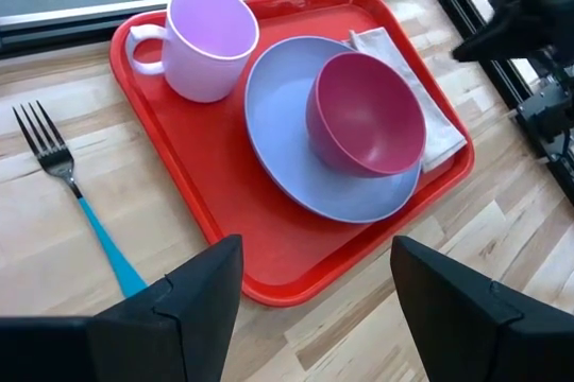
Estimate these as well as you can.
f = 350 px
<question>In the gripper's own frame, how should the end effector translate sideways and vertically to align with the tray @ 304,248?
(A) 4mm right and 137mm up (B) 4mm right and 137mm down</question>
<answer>(B) 4mm right and 137mm down</answer>
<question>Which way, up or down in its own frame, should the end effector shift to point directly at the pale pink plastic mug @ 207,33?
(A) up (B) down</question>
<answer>(A) up</answer>
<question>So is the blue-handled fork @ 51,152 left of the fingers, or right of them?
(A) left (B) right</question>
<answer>(A) left</answer>
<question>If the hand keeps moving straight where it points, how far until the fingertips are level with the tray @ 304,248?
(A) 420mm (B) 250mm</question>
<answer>(B) 250mm</answer>
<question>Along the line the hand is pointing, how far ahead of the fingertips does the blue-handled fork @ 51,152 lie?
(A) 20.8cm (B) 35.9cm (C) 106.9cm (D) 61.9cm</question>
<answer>(A) 20.8cm</answer>
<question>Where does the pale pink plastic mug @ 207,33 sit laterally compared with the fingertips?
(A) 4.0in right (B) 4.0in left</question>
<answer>(B) 4.0in left</answer>
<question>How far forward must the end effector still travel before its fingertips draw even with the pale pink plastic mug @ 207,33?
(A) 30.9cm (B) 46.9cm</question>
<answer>(A) 30.9cm</answer>
